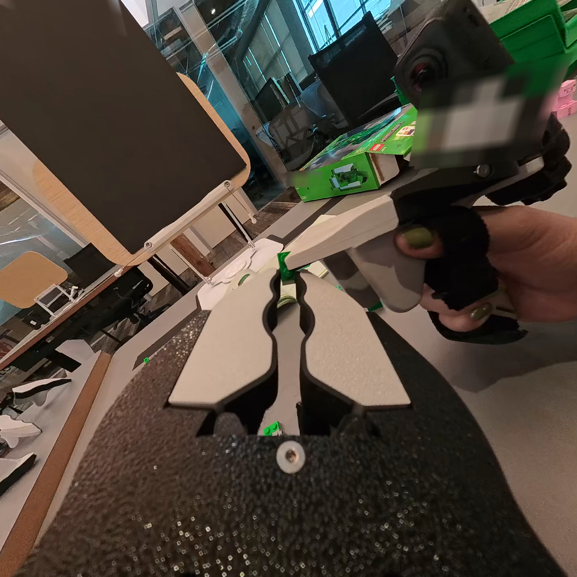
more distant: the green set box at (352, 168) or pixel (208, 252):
pixel (208, 252)
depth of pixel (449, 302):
0.13 metres
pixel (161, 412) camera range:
0.06 metres
